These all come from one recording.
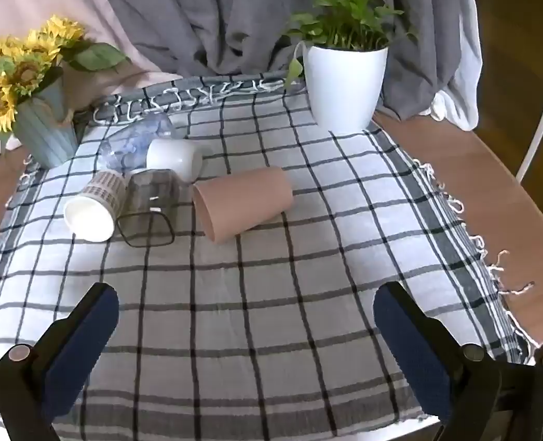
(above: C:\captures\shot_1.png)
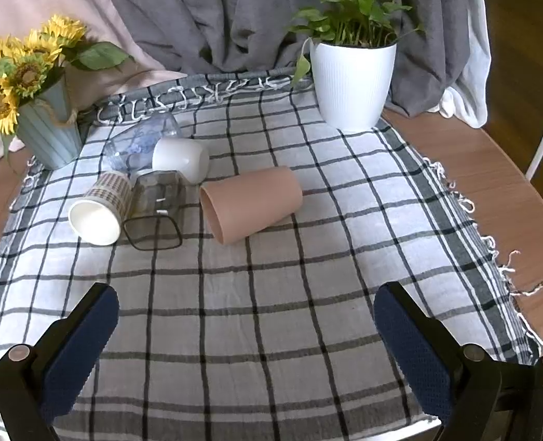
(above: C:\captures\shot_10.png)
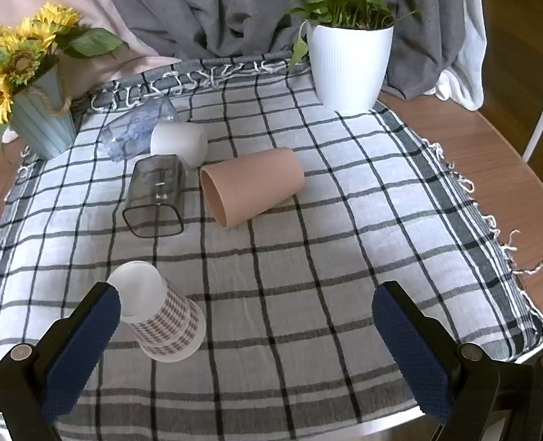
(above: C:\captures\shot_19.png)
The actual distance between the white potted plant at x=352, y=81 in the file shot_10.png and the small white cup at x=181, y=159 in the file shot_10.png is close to 27.2 centimetres.
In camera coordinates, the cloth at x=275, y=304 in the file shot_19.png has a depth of 31.2 centimetres.
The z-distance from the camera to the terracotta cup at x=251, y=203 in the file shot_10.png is 34.5 centimetres.
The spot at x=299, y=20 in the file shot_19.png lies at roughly 57.1 centimetres from the camera.
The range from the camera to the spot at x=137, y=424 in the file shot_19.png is 23.6 centimetres.
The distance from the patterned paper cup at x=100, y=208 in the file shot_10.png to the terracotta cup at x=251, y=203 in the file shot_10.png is 18.7 centimetres.
